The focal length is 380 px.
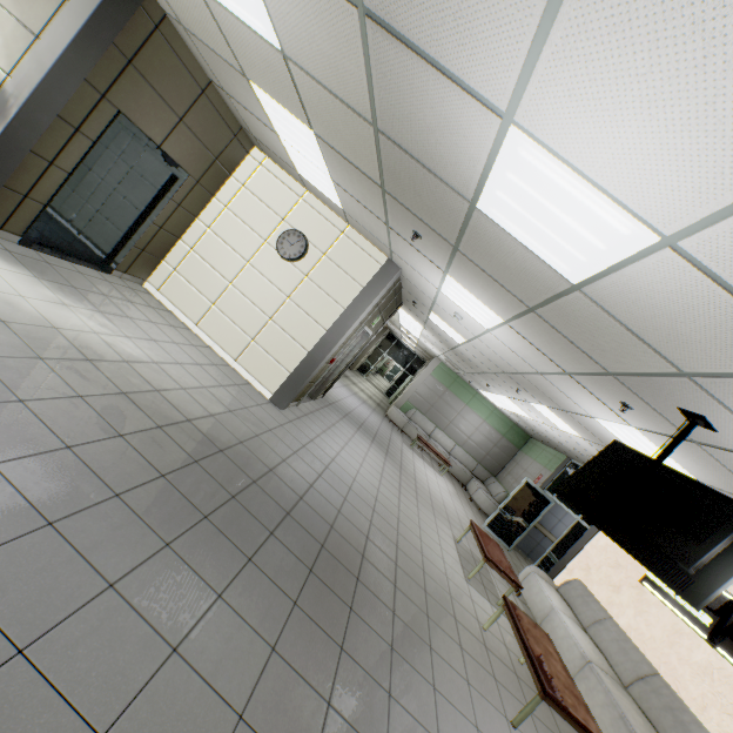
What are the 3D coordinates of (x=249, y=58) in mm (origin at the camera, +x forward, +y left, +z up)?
(3649, 1133, 2992)

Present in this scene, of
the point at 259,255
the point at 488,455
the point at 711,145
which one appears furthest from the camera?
the point at 488,455

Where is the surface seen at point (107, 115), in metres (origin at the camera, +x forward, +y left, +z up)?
(4.58, 3.14, 3.05)

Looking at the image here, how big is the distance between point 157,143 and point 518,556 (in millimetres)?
13106

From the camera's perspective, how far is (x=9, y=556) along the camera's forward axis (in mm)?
1876

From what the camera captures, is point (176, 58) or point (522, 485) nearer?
point (176, 58)

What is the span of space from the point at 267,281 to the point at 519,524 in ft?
31.8

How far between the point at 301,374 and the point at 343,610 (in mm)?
4019

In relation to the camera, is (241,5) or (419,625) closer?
(241,5)

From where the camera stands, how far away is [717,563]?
8.80 feet

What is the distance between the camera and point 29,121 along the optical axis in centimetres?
400

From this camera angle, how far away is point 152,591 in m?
2.25

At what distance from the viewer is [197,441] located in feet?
13.0

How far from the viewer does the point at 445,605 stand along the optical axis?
16.2 ft

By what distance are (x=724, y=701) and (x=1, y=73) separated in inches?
428

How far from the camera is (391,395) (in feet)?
78.4

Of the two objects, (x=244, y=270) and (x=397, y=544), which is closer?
(x=397, y=544)

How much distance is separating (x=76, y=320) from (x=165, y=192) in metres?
2.88

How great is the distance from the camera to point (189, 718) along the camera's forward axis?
1.85 metres

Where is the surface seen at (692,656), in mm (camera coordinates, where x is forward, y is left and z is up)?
(5189, -4514, -4006)

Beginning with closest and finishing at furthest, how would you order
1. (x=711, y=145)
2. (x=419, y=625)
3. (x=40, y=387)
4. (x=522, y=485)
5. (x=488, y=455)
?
(x=711, y=145) < (x=40, y=387) < (x=419, y=625) < (x=522, y=485) < (x=488, y=455)

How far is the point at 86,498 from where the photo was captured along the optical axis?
2.45 m

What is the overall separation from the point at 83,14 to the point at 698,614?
34.7 feet
